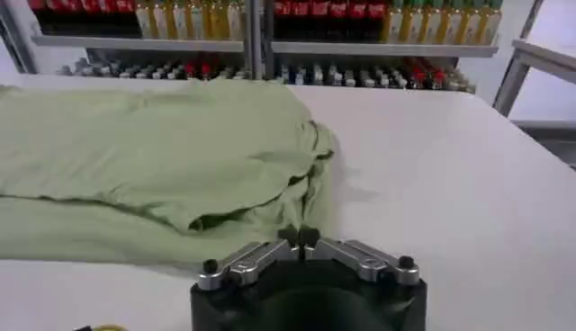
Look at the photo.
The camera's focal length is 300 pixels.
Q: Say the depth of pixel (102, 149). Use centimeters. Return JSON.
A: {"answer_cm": 36.1}
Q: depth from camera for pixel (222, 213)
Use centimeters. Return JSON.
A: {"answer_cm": 25.9}
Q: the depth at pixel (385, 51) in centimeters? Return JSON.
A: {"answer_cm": 117.4}
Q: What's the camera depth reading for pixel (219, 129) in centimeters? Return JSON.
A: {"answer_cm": 40.4}
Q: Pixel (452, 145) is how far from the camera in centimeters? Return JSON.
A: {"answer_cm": 38.3}
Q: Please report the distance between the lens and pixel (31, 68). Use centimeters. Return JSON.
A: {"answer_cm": 198.3}
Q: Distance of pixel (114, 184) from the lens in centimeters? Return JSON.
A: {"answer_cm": 30.0}
